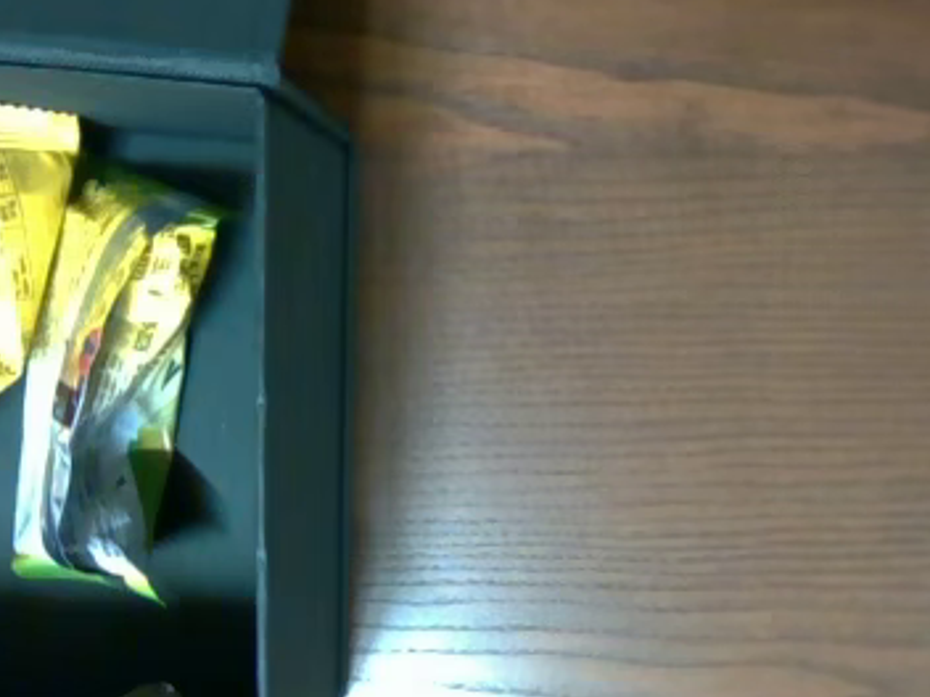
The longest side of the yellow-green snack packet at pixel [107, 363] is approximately 4.3 inches.
